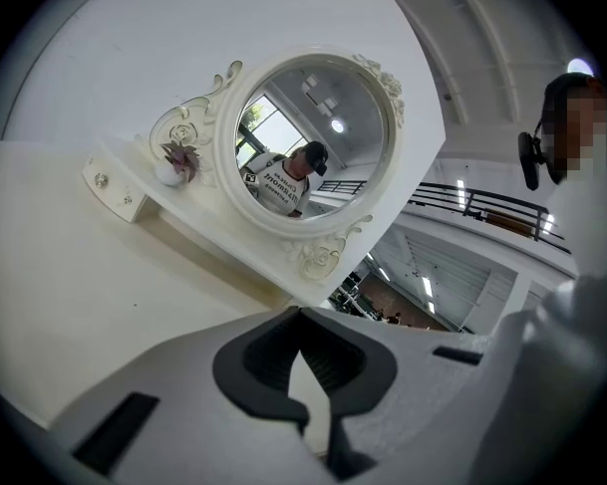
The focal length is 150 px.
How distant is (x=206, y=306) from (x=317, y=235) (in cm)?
33.3

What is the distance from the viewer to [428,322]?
4058mm

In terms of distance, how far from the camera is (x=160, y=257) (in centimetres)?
20.9

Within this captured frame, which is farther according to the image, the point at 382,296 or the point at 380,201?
the point at 382,296

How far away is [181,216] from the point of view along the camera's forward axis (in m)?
0.213

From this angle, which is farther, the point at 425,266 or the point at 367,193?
the point at 425,266

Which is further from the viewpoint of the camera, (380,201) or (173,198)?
(380,201)

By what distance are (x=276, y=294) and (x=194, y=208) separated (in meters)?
0.309

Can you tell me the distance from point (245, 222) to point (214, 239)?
0.128m

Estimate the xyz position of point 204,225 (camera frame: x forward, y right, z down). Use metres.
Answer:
(0.251, -0.186, -0.031)

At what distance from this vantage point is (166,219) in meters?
0.287

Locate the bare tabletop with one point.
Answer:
[72, 283]

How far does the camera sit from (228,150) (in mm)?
286

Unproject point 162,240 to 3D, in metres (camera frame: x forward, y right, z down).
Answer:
(0.240, -0.289, 0.000)

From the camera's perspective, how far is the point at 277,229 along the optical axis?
1.297 feet

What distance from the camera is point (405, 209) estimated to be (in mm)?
2724

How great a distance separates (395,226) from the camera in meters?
2.968

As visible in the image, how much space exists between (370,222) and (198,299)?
57.7 cm
